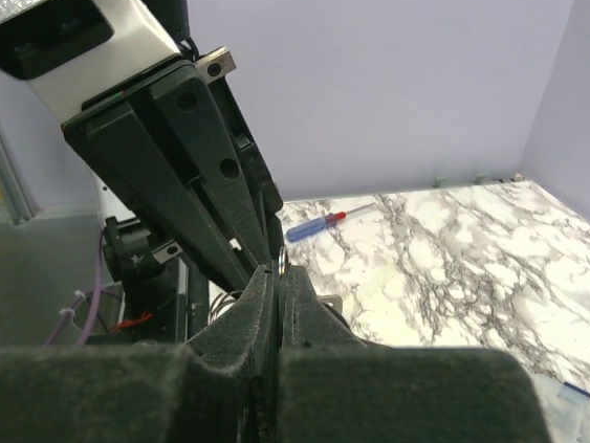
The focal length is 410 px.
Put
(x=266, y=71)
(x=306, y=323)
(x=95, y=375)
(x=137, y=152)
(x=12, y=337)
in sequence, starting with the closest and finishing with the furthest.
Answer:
(x=95, y=375) → (x=306, y=323) → (x=137, y=152) → (x=12, y=337) → (x=266, y=71)

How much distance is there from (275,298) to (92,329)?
20.50 inches

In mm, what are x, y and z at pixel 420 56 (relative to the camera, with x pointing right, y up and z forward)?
(233, 307, 753)

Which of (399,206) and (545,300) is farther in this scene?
(399,206)

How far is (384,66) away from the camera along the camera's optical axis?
2.465 feet

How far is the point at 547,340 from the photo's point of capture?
1.719 ft

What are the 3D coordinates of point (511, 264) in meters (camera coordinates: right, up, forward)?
(0.350, -0.069, 0.652)

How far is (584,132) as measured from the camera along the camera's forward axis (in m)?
0.759

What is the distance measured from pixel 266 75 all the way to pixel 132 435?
74.6 cm

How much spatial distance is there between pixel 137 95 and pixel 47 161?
2.267ft

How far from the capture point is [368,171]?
867 mm

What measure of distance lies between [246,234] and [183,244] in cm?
2.9

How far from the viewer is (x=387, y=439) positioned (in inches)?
1.11

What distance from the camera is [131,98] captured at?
0.160 m

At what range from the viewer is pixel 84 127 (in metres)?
0.159

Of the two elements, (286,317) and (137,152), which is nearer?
(286,317)

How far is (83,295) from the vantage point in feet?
1.911

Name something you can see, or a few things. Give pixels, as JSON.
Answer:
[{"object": "keyring", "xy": [282, 258]}]
